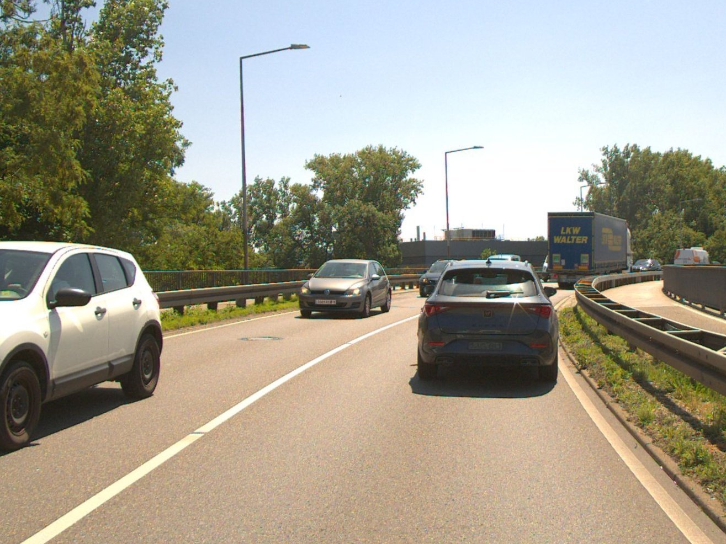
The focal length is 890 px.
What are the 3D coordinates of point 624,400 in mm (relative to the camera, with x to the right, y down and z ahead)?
(2627, 1232, 8826)

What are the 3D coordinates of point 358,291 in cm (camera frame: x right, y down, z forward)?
(-12, 48, 2308)

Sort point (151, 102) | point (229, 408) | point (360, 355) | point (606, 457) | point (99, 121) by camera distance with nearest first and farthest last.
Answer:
point (606, 457) < point (229, 408) < point (360, 355) < point (99, 121) < point (151, 102)

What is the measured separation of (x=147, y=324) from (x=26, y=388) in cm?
243

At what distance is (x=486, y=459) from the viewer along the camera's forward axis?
675 centimetres

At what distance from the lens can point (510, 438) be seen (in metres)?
7.39

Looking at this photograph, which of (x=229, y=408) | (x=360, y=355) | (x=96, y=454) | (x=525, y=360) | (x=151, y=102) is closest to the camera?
(x=96, y=454)

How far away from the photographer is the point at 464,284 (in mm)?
10170

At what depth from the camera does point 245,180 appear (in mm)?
32818

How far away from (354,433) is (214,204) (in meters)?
25.2

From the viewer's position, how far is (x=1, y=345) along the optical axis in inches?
280

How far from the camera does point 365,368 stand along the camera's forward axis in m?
12.2

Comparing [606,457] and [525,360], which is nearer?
[606,457]

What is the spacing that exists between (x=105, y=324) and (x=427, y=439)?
3298 millimetres

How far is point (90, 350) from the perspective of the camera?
27.3 feet

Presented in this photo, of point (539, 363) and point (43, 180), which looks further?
point (43, 180)

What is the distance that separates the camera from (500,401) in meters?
9.31

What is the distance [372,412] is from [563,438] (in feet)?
6.54

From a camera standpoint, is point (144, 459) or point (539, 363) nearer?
point (144, 459)

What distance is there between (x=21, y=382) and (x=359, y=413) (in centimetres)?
303

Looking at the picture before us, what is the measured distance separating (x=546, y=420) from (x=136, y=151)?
17849 millimetres

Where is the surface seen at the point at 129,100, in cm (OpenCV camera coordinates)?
(-585, -412, 2284)

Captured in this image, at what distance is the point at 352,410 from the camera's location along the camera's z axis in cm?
879
